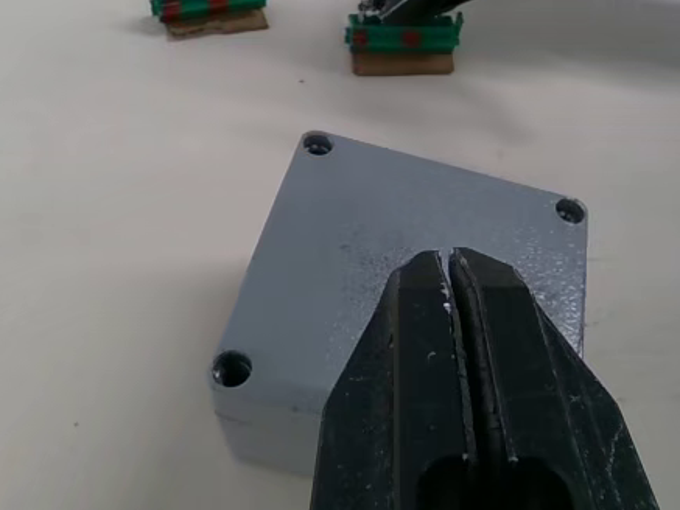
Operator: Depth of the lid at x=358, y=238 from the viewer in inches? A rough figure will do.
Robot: 5 inches.
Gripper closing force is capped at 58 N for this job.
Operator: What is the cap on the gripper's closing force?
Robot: 58 N
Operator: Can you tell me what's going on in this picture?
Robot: A dark gripper is positioned over a grey box on a pale surface, with two green objects with red marks resting on brown pieces near the top edge.
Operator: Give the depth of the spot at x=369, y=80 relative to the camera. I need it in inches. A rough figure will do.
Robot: Estimated at 9 inches.
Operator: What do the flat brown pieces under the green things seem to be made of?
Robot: They look like they are made of cardboard or wood.
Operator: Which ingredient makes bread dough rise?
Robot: Yeast
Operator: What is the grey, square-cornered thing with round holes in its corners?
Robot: It looks like a grey enclosure or junction box with a flat lid.
